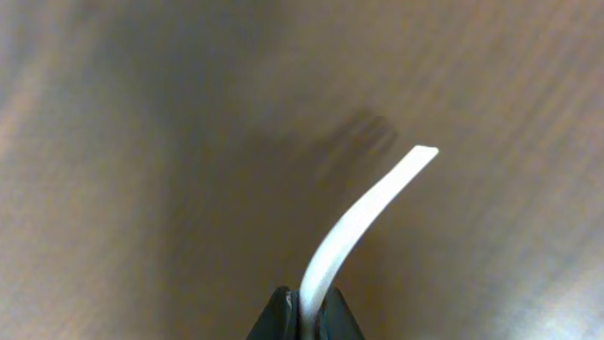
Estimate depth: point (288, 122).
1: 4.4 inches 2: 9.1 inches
1
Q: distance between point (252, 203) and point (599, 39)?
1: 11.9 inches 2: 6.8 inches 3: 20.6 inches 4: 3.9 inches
4
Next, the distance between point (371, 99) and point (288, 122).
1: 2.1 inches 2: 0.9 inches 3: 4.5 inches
2
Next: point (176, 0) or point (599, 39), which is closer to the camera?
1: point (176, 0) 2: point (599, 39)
2
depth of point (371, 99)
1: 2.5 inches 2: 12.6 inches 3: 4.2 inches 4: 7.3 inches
3
